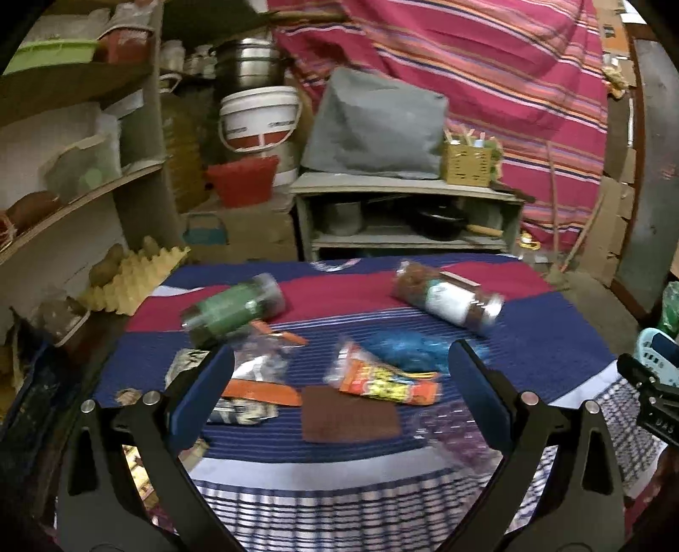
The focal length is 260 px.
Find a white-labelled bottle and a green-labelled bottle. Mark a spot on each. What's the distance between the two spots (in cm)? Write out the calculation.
White-labelled bottle: at (445, 300), depth ≈ 30.0 cm
Green-labelled bottle: at (233, 307), depth ≈ 29.4 cm
Gap across the image ≈ 25.5 cm
Depth gap = 30.0 − 29.4 = 0.6 cm
Straight-line distance = √(gap across the image² + depth gap²) = √(25.5² + 0.6²) = 25.5 cm
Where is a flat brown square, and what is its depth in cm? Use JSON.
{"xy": [350, 413], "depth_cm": 21.1}
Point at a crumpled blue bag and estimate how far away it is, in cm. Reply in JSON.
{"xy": [402, 350], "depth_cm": 23.6}
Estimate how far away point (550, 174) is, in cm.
100.9
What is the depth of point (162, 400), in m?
0.061
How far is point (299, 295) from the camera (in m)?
0.377
